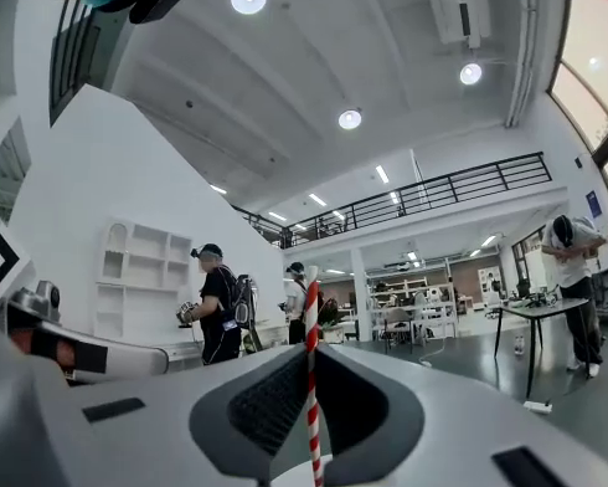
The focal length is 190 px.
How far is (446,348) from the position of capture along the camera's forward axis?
2.46 m

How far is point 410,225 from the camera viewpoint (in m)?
3.91

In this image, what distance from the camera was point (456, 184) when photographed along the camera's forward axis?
3.58 metres

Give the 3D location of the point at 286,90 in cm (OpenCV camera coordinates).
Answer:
(-49.2, -395.2, 411.0)

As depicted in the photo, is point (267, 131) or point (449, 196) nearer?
point (449, 196)

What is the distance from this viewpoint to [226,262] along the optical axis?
254.2cm

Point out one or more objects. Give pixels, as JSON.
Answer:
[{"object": "red-and-white striped straw", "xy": [312, 379]}, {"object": "desk", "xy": [539, 311]}]

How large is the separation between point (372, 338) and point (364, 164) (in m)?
4.78

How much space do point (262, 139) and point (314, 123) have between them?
68.67 inches

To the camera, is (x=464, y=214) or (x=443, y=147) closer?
(x=464, y=214)

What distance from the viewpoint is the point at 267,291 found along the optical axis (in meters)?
3.10

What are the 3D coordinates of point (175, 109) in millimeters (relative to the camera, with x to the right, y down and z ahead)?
(-3689, -3867, 4202)

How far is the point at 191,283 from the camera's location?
6.498ft

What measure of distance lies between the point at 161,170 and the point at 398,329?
4665mm

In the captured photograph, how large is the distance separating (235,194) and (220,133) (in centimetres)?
335.6

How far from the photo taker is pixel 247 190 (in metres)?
8.20

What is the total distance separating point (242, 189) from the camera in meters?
8.08

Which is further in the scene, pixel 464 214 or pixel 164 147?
pixel 464 214
